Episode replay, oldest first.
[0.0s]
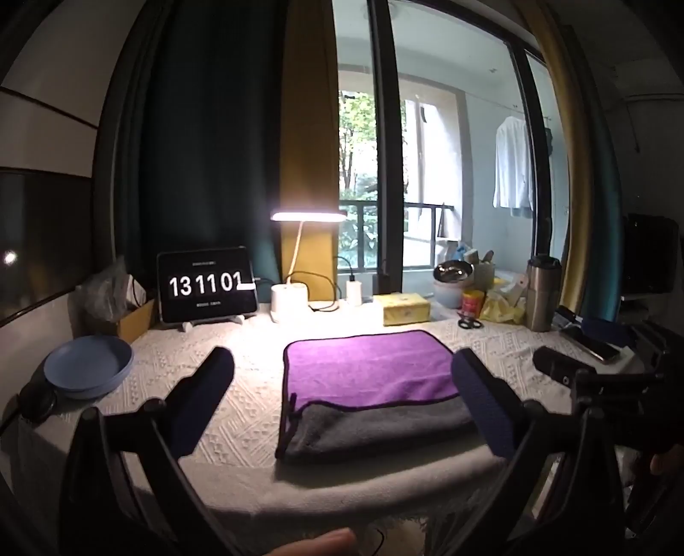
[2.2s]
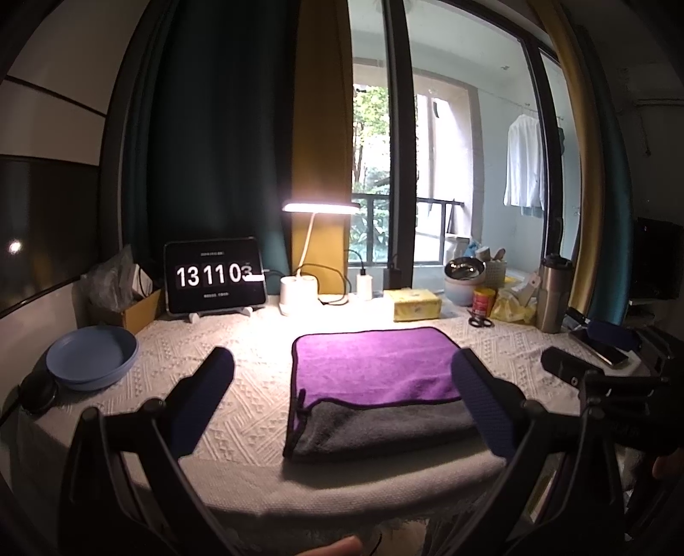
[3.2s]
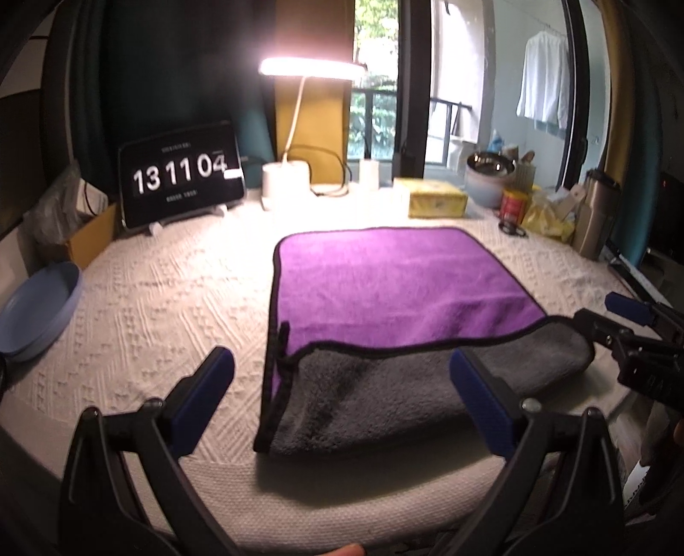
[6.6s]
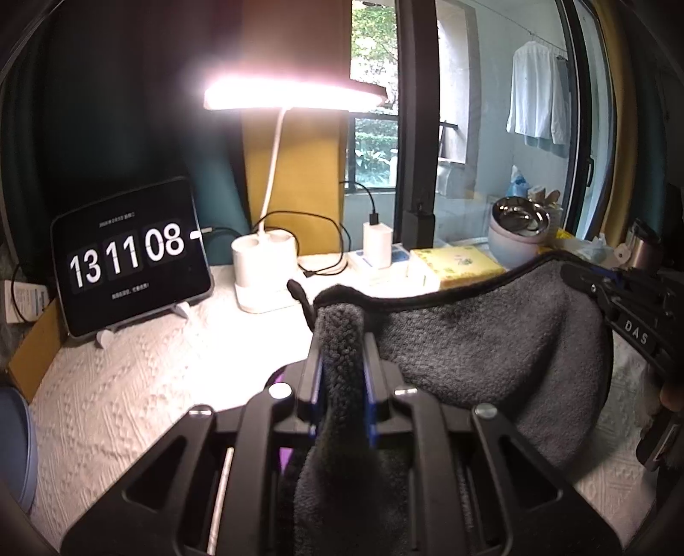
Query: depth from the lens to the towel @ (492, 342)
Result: I'd say 13.4 cm.
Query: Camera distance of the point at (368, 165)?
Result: The camera is 245.2 cm from the point at (368, 165).
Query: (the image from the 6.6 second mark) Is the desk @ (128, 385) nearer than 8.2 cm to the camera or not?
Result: Nope
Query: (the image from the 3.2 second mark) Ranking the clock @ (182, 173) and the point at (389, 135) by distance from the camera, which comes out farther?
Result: The point at (389, 135) is further.
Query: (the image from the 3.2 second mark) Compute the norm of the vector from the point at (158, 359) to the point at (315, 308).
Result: Approximately 15.7 cm.
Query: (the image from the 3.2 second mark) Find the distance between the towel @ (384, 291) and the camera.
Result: The towel @ (384, 291) sits about 26.9 cm away.
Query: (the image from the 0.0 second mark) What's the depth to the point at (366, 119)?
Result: Around 236.6 cm.
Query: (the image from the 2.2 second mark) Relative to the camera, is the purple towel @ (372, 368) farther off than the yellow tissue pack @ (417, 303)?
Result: Nope
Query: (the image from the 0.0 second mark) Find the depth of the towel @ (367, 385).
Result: 36.3 cm.
